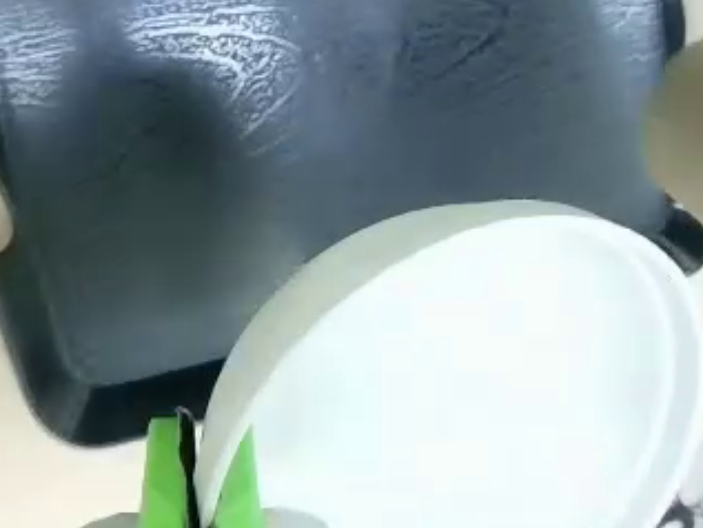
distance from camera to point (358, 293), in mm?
~132 millimetres.
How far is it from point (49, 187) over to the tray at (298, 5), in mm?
~136 millimetres.
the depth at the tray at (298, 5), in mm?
~343 millimetres.
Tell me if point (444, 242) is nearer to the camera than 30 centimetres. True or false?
True.
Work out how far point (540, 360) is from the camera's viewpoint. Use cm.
~17 centimetres.
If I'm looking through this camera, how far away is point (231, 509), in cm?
~12 centimetres.
